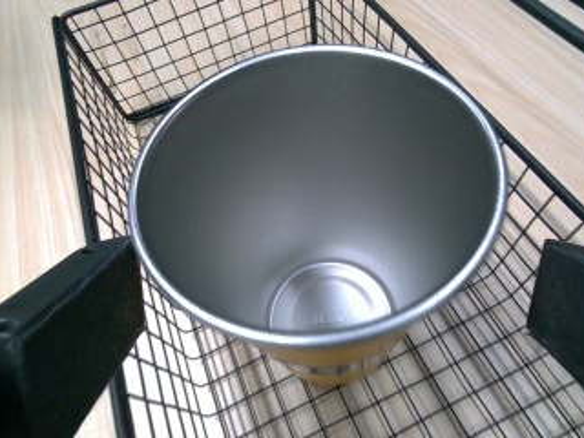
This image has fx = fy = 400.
Operator: Give the depth of pixel [6, 260] relative to the camera. Give it in inches.
Robot: 9.0in
Operator: Compared with pixel [95, 28], is pixel [493, 157] closer to the camera?
Robot: yes
Operator: Pixel [382, 106] — depth? Give it in inches.
Robot: 4.7in
